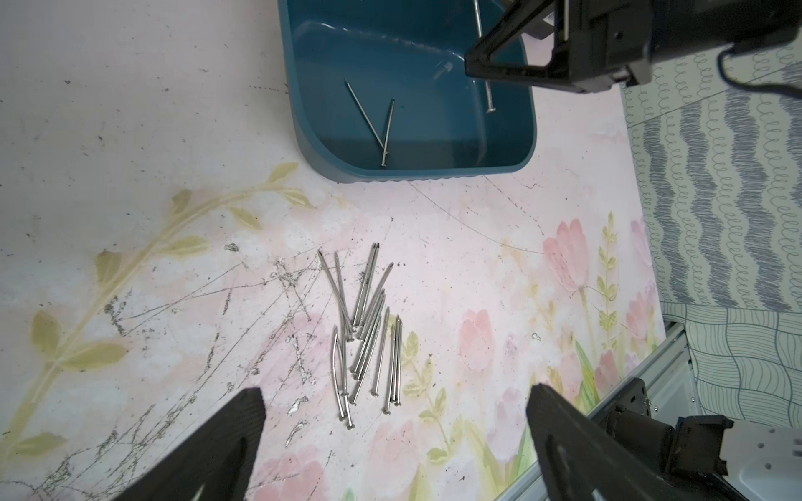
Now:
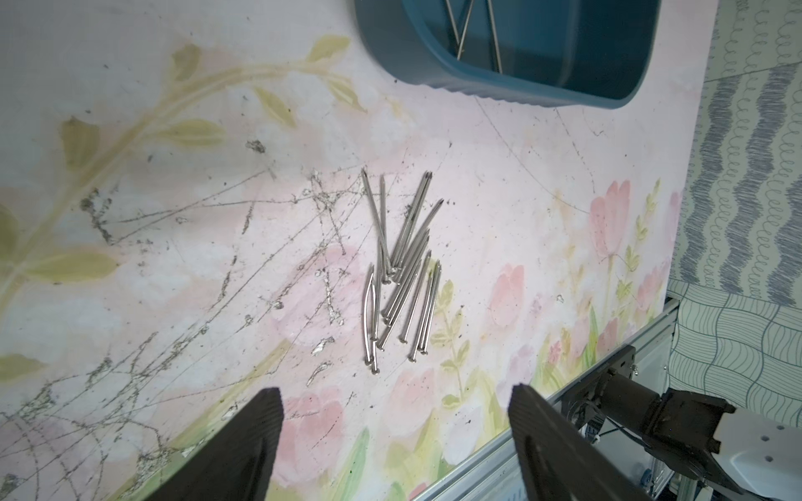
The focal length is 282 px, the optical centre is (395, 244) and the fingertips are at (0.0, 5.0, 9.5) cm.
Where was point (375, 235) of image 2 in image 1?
[335, 300]
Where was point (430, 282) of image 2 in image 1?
[392, 335]
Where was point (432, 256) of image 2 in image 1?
[391, 312]
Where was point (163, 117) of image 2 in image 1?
[165, 239]
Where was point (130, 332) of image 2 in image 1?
[133, 407]
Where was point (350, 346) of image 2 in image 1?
[324, 404]
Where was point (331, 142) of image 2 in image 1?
[291, 234]
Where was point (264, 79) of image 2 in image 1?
[236, 201]
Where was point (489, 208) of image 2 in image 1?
[439, 264]
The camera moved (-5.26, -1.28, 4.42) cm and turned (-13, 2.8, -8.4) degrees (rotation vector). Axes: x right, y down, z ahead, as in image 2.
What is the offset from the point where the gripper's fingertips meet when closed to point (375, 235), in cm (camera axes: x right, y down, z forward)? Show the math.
Same point in image 1: (335, 300)
Lens distortion: small
With the camera's turn undone = (335, 300) rotated by (13, -2.8, 8.4) degrees = (319, 225)
Shift in x = 319 - 375 = -56 px
Pixels from centre = 319 - 395 = -76 px
Depth = (focal length * move right - pixels from centre * move ahead) / shift = (282 * (-5.26) - (-76) * 4.42) / (-56) = (-1483.32 - (-335.92)) / (-56) = -1147.4 / (-56) = 20.5 cm
Right of the camera = (x - centre x) * depth / focal length = (375 - 395) * 20.5 / 282 = -1.5 cm
Down from the camera = (y - centre y) * depth / focal length = (235 - 244) * 20.5 / 282 = -0.7 cm
From the fingertips = (right, down, depth) - fingertips = (-1.5, -0.7, 20.5) - (0.0, 5.0, 9.5) = (-1.5, -5.7, 11.0) cm
Between the fingers? no
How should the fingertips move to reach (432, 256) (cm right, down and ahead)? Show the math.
Same point in image 1: (391, 312)
Lens distortion: small
With the camera's turn undone = (391, 312) rotated by (13, -2.8, 8.4) degrees = (372, 245)
Shift in x = 372 - 432 = -60 px
Pixels from centre = 372 - 395 = -23 px
Depth = (focal length * move right - pixels from centre * move ahead) / shift = (282 * (-5.26) - (-23) * 4.42) / (-60) = (-1483.32 - (-101.66)) / (-60) = -1381.66 / (-60) = 23.0 cm
Right of the camera = (x - centre x) * depth / focal length = (432 - 395) * 23.0 / 282 = 3.0 cm
Down from the camera = (y - centre y) * depth / focal length = (256 - 244) * 23.0 / 282 = 1.0 cm
From the fingertips = (right, down, depth) - fingertips = (3.0, 1.0, 23.0) - (0.0, 5.0, 9.5) = (3.0, -4.0, 13.5) cm
Between the fingers? no
